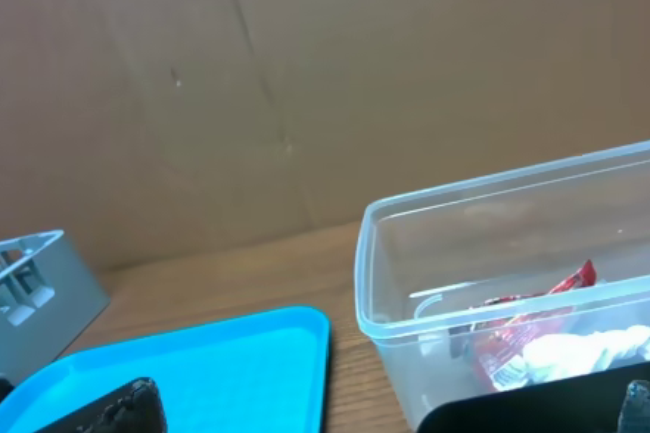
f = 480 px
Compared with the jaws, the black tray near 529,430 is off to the right.
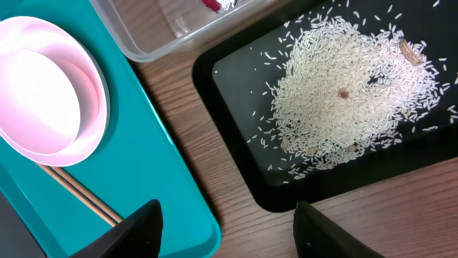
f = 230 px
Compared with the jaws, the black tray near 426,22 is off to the right.
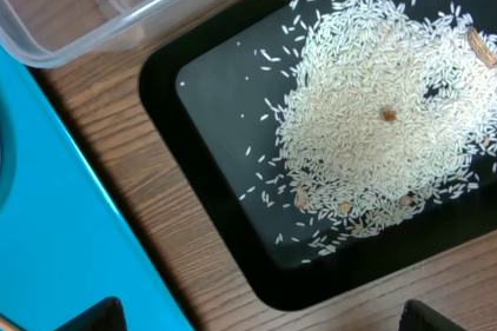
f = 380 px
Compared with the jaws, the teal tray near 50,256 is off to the left.
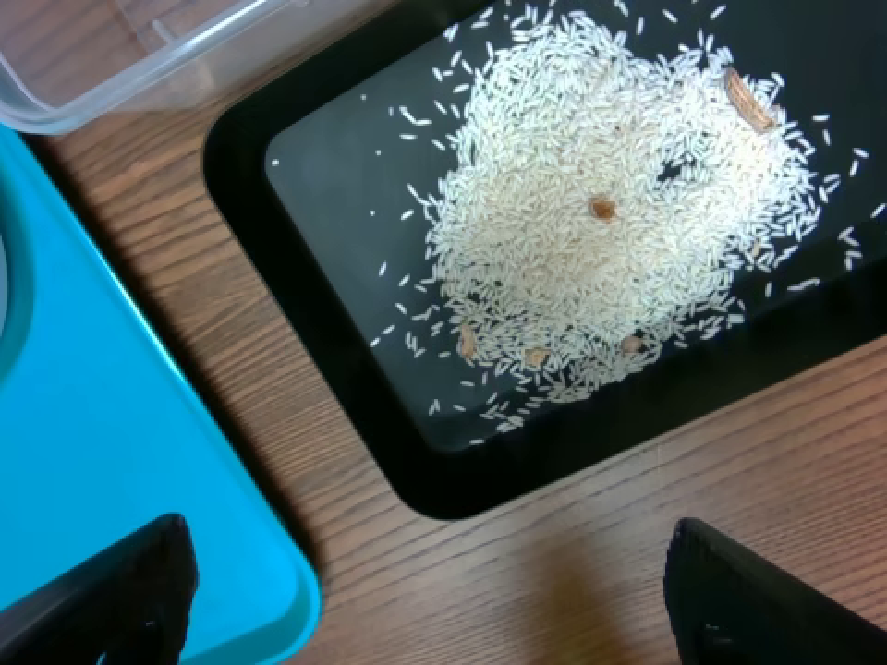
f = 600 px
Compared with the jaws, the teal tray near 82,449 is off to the left.
